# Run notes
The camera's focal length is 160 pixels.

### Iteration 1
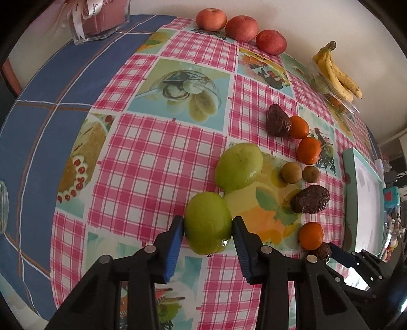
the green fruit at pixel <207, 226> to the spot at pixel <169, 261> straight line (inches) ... 1.5
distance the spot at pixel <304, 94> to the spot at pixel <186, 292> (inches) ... 14.6
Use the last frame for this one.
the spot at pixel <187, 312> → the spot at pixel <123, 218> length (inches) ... 4.3

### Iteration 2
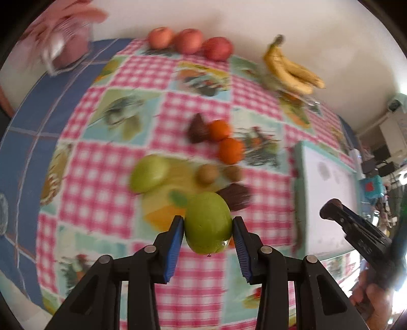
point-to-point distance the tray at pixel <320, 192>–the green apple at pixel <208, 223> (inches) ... 11.6
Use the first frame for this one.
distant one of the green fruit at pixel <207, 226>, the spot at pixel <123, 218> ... spot at pixel <123, 218>

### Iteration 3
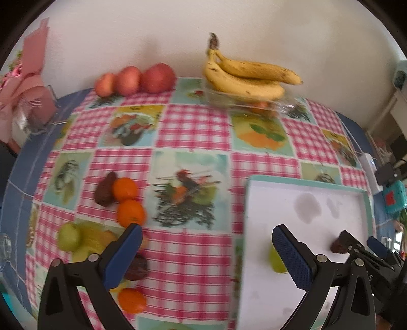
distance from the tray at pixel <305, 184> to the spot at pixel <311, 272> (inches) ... 7.1
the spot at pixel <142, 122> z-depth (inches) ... 10.2
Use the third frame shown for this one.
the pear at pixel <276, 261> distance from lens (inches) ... 5.9
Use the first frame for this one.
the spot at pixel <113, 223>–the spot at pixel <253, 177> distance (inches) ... 5.2

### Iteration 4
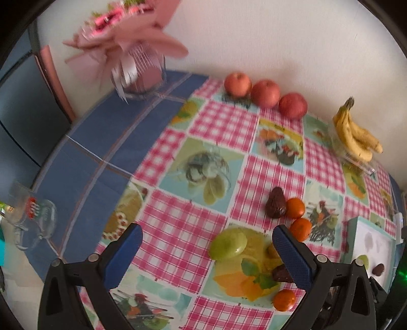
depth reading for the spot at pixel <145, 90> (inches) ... 13.2
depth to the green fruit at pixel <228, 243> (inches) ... 6.8
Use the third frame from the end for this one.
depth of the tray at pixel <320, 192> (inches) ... 10.5

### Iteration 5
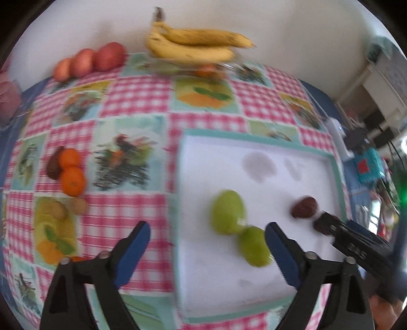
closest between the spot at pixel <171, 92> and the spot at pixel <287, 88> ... spot at pixel <171, 92>
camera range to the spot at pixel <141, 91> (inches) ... 8.8
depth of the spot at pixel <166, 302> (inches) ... 5.5
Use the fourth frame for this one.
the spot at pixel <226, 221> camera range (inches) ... 8.6

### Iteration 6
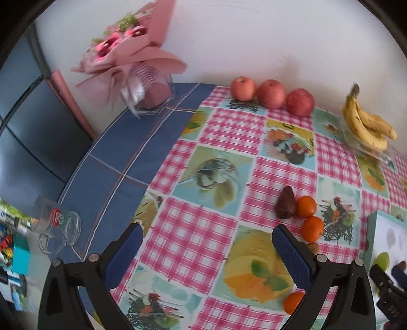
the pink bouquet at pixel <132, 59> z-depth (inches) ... 8.0
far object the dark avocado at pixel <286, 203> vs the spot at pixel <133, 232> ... dark avocado at pixel <286, 203>
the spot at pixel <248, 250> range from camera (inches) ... 7.8
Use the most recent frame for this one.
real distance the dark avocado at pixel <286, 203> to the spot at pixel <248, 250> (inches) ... 3.4
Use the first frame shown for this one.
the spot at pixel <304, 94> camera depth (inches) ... 9.3
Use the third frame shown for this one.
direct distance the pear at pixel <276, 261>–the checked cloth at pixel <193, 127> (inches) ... 9.3
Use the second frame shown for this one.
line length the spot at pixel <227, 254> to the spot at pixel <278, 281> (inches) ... 5.9
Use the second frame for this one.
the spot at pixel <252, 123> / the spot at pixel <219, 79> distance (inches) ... 4.9
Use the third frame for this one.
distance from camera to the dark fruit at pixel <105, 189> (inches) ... 7.0
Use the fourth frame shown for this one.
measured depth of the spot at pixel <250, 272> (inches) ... 7.3
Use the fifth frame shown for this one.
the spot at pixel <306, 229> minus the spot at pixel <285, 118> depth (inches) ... -2.4
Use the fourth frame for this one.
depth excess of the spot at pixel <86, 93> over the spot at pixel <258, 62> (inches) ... 11.8
